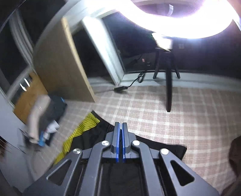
**Question:** Say which is more distant from the camera: the plaid rug seen at (188, 120) or the black shorts seen at (96, 135).
a. the plaid rug
b. the black shorts
**Answer:** b

**Question:** Would you say the spot at (98, 88) is behind the spot at (121, 21), depth-wise, from the camera's view?
a. Yes
b. No
**Answer:** a

**Question:** How much distance lies between the plaid rug seen at (188, 120) and the spot at (148, 32), point to point?
a. 0.320 meters
b. 0.610 meters
c. 0.088 meters
d. 0.167 meters
**Answer:** a

**Question:** Is it the wooden board seen at (60, 63) or the spot at (87, 98) that's closer to the camera?
a. the wooden board seen at (60, 63)
b. the spot at (87, 98)
**Answer:** a

**Question:** I need to know which of the spot at (75, 141) and the spot at (148, 32) is farther from the camera.
a. the spot at (148, 32)
b. the spot at (75, 141)
**Answer:** b

**Question:** Does the spot at (86, 40) appear closer to the camera than the spot at (197, 82) in this picture?
a. No
b. Yes
**Answer:** a

